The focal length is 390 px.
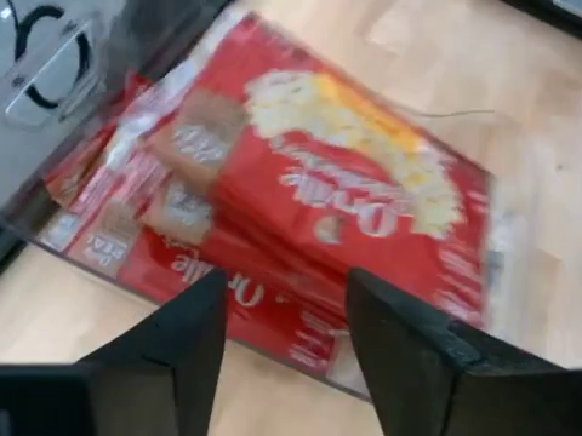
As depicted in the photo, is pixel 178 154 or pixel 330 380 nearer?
pixel 178 154

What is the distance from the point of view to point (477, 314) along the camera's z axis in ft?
0.557

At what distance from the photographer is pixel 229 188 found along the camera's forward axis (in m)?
0.159

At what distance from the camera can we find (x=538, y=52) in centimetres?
41.7

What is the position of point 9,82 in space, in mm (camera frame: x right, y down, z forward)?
(-125, -60, 162)

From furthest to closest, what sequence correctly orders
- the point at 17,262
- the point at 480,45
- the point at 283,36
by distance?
the point at 480,45, the point at 17,262, the point at 283,36

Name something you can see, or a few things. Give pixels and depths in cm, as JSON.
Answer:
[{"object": "stacked popcorn bags", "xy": [325, 230], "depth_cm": 16.2}]

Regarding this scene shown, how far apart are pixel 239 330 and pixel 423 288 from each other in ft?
0.317

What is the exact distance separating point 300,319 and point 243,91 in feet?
0.405

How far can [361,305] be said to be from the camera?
0.096 m

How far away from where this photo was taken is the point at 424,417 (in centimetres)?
7.0

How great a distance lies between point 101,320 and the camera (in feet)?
0.743

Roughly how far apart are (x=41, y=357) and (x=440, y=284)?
0.216m

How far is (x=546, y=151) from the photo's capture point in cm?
36.5

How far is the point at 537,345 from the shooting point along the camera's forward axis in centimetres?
28.9

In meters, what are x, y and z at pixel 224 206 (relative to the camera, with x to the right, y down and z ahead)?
(-0.028, -0.005, 0.165)

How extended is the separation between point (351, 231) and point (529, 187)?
25.2 cm
